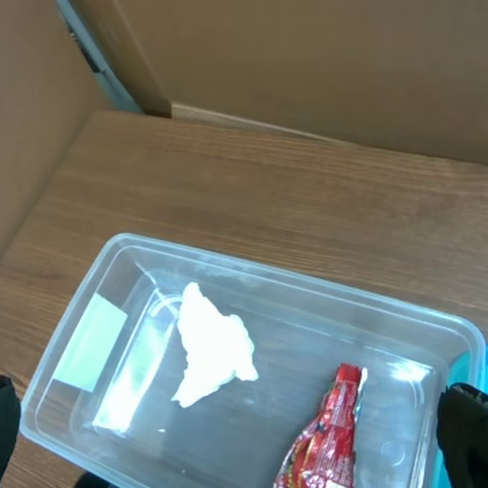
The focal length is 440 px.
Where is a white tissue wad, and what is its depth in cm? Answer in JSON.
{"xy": [216, 339], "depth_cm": 39.3}
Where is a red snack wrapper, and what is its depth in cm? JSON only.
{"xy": [317, 465], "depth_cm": 34.4}
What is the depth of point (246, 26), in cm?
46.7
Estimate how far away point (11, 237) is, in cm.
59.0
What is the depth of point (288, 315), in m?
0.429
